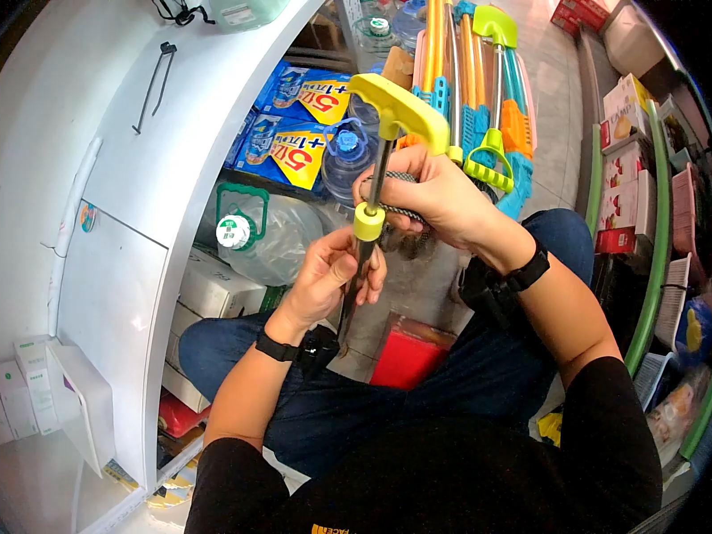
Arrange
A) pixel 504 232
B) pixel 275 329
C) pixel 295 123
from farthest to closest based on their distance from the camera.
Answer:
pixel 295 123, pixel 275 329, pixel 504 232

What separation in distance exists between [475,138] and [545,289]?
0.25m

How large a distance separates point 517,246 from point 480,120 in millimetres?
252

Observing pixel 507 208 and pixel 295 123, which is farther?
pixel 295 123

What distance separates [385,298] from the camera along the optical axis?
88.8cm

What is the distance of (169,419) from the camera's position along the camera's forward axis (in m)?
0.56

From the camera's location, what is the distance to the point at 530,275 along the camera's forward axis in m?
0.24

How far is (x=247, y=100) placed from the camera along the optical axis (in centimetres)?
38.3

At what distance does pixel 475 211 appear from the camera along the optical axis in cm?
21.8

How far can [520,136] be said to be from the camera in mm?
353

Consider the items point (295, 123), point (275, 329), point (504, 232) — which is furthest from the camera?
point (295, 123)

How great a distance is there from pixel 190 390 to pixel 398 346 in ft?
1.82

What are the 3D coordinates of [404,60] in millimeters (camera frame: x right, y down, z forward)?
(125, -479, 495)

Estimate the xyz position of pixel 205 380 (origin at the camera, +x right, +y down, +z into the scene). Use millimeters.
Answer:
(-252, 190, 384)

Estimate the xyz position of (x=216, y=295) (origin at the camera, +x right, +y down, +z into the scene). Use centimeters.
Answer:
(-31.6, 6.2, 56.3)

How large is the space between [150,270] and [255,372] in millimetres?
261

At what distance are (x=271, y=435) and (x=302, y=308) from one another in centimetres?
29.2

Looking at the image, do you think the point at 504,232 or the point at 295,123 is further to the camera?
the point at 295,123

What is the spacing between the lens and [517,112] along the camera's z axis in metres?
0.35

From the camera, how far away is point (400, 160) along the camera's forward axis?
0.735 ft

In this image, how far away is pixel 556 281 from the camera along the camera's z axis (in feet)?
0.77

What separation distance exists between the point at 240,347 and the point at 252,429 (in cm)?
14.2
